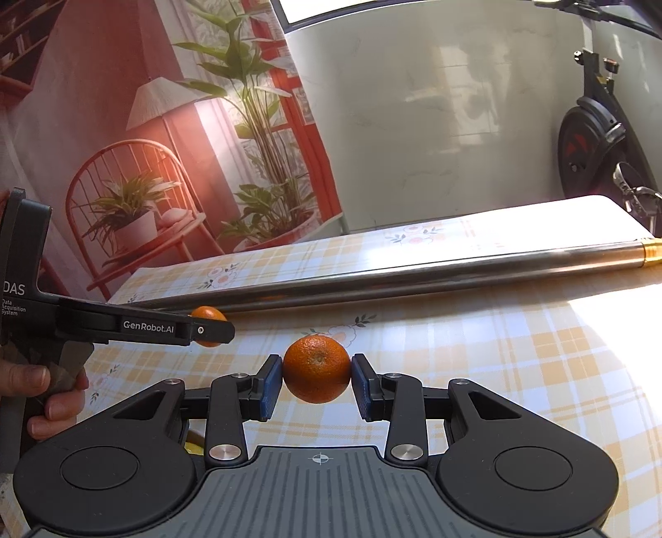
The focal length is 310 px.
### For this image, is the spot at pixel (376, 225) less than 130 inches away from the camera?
yes

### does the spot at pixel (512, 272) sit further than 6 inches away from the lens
yes

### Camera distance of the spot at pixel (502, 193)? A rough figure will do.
46 inches

